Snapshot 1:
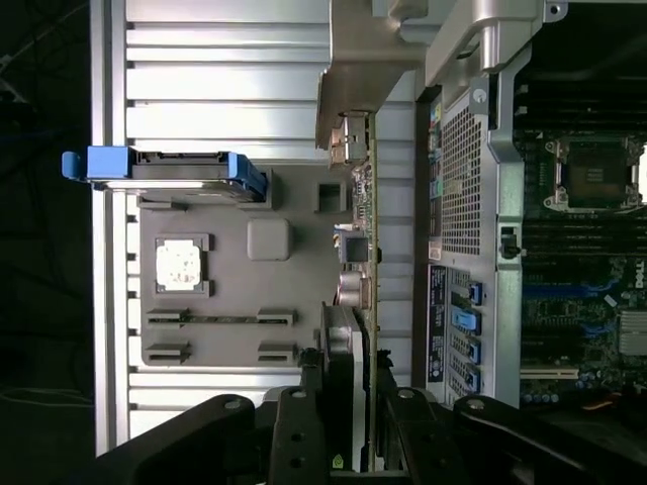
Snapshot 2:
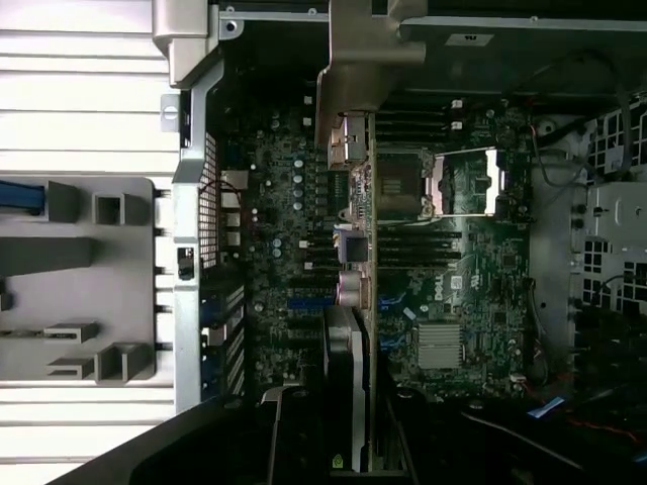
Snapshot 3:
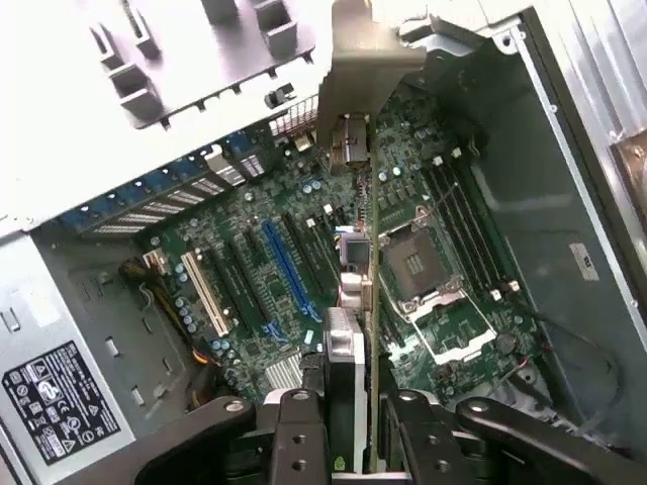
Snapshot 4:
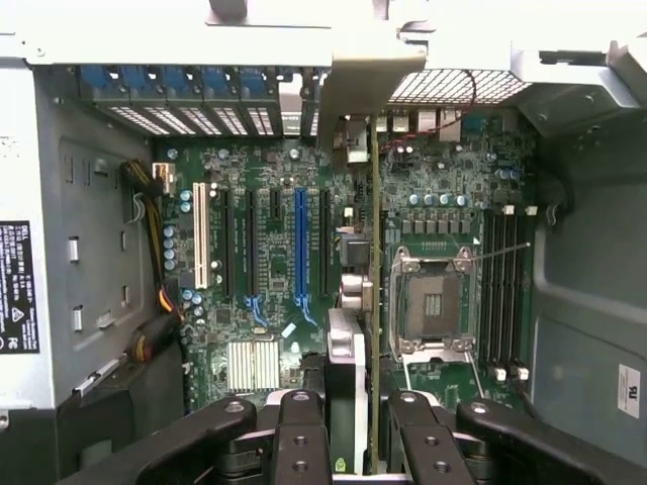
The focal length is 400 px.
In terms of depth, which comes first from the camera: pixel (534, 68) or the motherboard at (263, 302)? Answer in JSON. {"estimate": "pixel (534, 68)"}
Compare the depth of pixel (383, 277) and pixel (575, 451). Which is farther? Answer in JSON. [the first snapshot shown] {"estimate": "pixel (383, 277)"}
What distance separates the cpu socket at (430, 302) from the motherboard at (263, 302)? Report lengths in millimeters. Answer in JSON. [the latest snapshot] {"estimate_mm": 145}
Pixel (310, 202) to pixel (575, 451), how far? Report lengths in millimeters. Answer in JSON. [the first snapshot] {"estimate_mm": 344}
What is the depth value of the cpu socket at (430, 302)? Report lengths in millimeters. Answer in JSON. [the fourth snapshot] {"estimate_mm": 349}
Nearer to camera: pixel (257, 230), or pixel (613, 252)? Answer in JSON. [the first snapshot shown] {"estimate": "pixel (257, 230)"}
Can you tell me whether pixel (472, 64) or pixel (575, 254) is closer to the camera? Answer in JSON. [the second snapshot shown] {"estimate": "pixel (472, 64)"}
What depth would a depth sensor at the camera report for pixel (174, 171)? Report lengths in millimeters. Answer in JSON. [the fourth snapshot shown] {"estimate_mm": 326}
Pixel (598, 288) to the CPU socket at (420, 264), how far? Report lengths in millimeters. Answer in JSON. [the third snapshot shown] {"estimate_mm": 152}
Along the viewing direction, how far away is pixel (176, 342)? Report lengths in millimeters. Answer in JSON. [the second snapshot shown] {"estimate_mm": 243}
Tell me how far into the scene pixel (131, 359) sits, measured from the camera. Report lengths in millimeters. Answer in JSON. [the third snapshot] {"estimate_mm": 287}
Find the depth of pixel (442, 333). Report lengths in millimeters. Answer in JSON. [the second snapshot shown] {"estimate_mm": 394}
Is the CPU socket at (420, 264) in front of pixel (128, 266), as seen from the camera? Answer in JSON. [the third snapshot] {"estimate": false}
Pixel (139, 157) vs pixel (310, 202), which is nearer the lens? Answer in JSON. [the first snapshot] {"estimate": "pixel (139, 157)"}
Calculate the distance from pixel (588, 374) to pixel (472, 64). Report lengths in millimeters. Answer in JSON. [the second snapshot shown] {"estimate_mm": 285}
